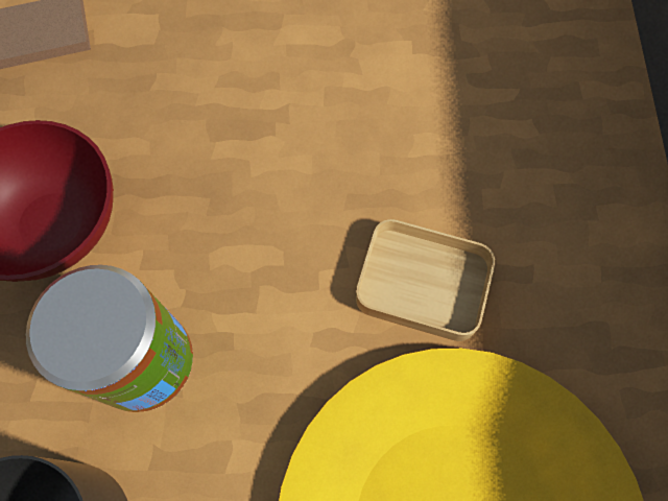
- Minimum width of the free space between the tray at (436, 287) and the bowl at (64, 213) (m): 0.186
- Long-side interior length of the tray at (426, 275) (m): 0.089
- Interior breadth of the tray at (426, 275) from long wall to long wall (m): 0.069
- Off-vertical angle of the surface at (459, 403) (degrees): 71
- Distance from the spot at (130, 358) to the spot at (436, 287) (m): 0.231
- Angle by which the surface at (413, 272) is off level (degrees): 0
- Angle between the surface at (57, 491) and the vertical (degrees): 90
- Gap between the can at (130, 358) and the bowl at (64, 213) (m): 0.037
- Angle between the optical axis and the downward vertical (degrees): 21
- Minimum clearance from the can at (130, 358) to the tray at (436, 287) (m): 0.125
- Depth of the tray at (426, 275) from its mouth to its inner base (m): 0.018
